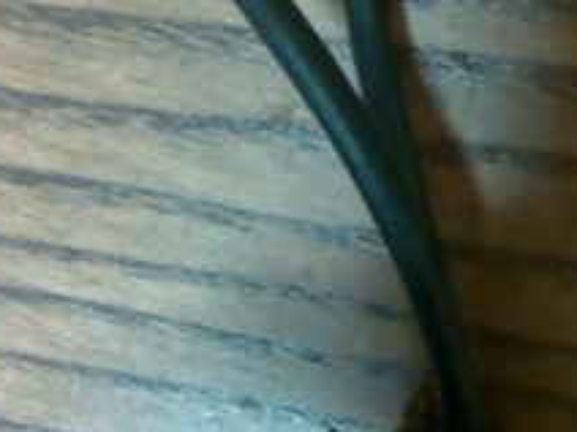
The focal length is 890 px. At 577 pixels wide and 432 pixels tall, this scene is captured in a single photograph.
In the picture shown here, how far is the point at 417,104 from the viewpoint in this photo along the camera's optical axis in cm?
8.8

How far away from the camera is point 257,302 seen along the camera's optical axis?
0.099 metres

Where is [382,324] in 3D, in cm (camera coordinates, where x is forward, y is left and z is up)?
(9.6, -1.0, -1.2)

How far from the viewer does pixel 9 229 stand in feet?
0.345

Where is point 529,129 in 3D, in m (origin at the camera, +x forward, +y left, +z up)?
(0.085, -0.024, 0.009)

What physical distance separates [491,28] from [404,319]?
0.106 ft

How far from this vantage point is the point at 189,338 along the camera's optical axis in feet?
0.338

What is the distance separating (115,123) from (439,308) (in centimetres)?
3.9

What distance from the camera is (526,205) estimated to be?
88mm

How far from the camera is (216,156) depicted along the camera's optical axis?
9.6 centimetres

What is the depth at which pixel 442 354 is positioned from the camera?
0.299ft

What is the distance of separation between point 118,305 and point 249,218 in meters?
0.019

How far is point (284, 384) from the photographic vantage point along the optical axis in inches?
4.00

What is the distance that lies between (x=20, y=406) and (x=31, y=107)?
36mm

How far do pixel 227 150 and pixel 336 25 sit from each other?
0.70 inches

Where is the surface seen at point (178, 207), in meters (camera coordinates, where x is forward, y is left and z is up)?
(0.099, 0.011, 0.001)

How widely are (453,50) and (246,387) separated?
0.146ft

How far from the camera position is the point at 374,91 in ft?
0.286
